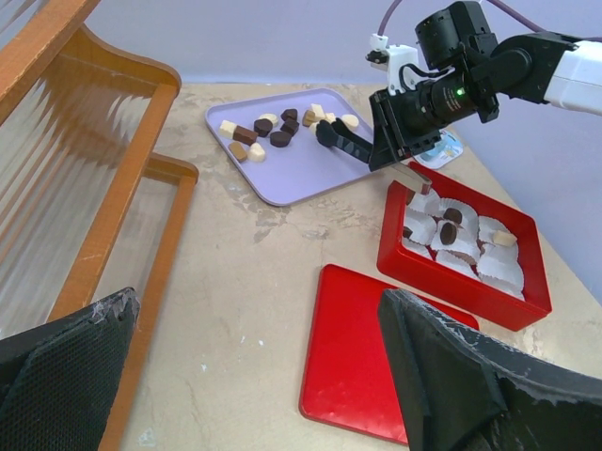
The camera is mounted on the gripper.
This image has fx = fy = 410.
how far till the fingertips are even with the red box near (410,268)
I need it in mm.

256 millimeters or so.

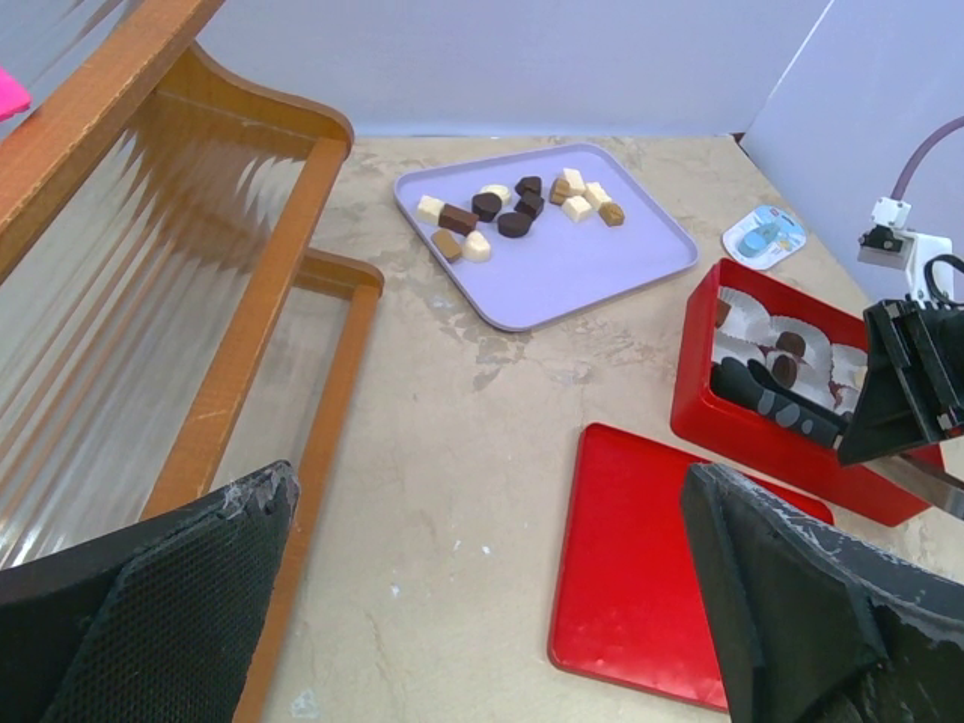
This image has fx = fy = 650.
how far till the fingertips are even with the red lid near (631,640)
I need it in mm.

85 millimeters or so.

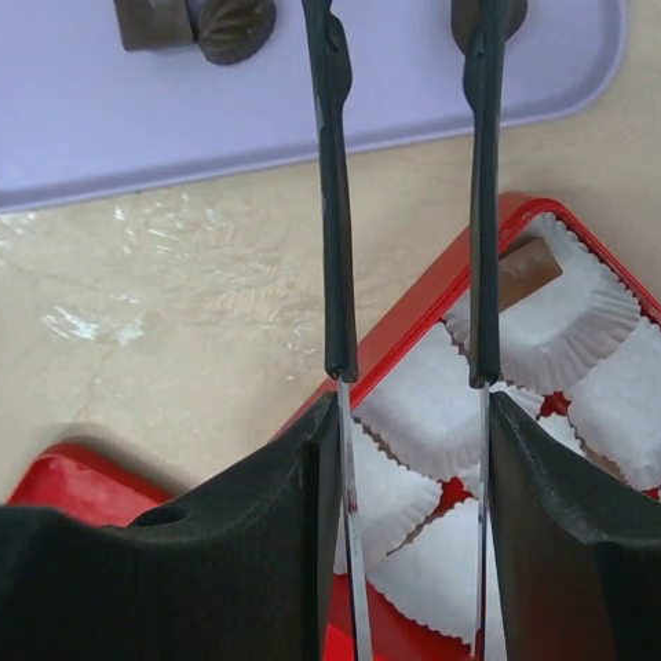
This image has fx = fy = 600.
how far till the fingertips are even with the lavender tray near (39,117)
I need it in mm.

149 millimeters or so.

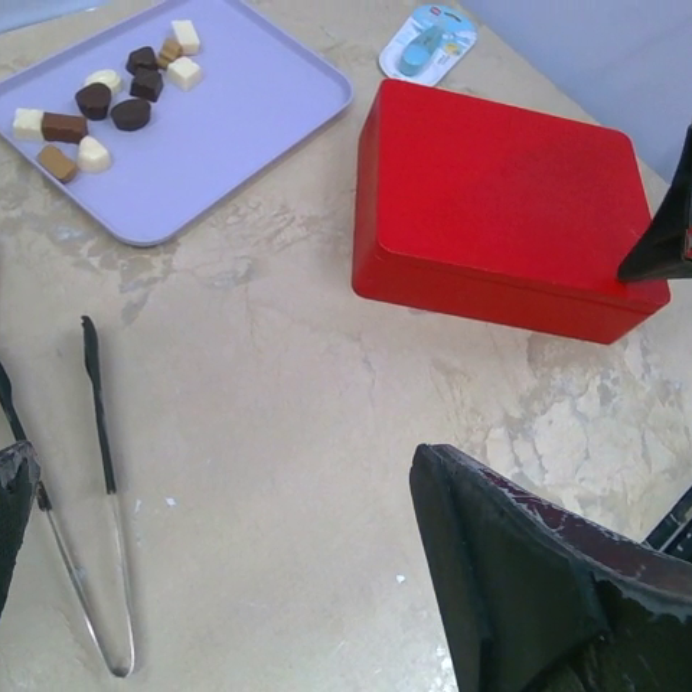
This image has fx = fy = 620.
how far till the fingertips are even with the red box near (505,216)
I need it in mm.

336 millimeters or so.

